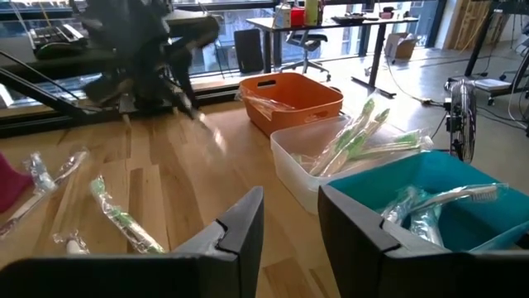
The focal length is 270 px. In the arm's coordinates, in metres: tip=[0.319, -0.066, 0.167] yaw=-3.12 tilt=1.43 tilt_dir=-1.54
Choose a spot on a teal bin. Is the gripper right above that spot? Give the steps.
Teal bin: pixel (478, 218)
Going straight down, the gripper lands: below the picture
Error right in the picture ≈ 0.225 m
Error up in the picture ≈ 0.145 m
Picture right, in the arm's axes = (cos(yaw), sin(yaw)) = (cos(-3.12), sin(-3.12)) = (-1.000, -0.022)
Picture up, in the arm's axes = (-sin(yaw), cos(yaw)) = (0.022, -1.000)
Move = error right × picture right + error up × picture up = 0.225 × (-1.000, -0.022) + 0.145 × (0.022, -1.000) = (-0.222, -0.150) m
New position = tip + move = (0.319, -0.066) + (-0.222, -0.150) = (0.097, -0.216) m
Distance to move = √((-0.222)² + (-0.150)²) = 0.268 m
Lined up (within 0.02 m)? 0.268 ≥ 0.02, so no
